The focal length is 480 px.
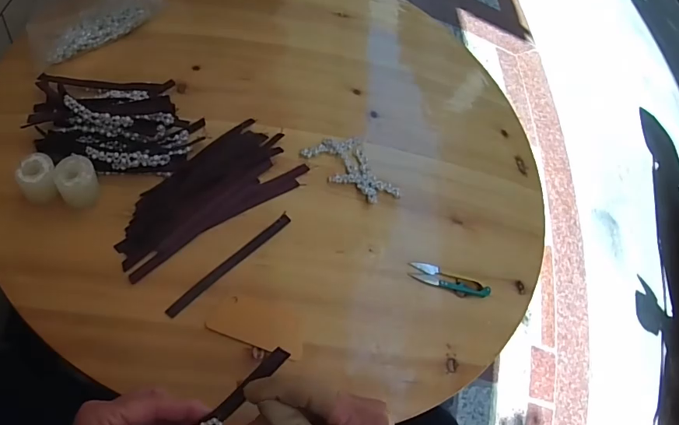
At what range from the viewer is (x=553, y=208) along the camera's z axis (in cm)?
146.4

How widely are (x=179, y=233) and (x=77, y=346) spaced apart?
0.489ft

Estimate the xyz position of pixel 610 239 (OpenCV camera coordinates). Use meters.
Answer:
(1.105, 0.022, 1.713)

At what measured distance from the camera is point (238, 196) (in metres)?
0.49

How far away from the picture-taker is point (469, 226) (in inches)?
23.16

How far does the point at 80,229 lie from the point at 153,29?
12.80 inches

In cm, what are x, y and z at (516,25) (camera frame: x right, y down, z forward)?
(86.9, -91.9, 204.2)

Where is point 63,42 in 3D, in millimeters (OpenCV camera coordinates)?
(-334, -249, 528)

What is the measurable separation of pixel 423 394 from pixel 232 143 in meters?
0.34

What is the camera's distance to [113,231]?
435mm

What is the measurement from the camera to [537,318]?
1.23 meters

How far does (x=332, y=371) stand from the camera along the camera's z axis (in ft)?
1.44

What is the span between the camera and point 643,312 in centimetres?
162.6

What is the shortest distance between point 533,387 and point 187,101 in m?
1.06

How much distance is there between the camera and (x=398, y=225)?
550 millimetres

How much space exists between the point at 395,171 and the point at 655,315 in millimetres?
1697

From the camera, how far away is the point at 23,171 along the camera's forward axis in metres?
0.40

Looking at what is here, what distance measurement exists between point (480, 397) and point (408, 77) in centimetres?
75.3
